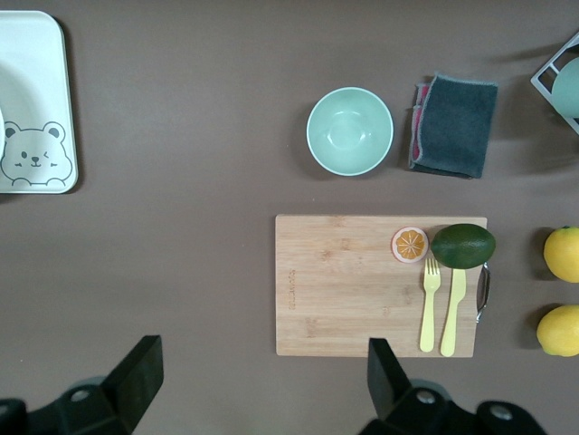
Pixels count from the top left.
| depth of the spot at pixel <498, 243> | 22.0 inches |
| depth of the spot at pixel <200, 195> | 22.1 inches |
| depth of the spot at pixel <281, 290> | 22.5 inches |
| depth of the spot at pixel <308, 371> | 23.8 inches |
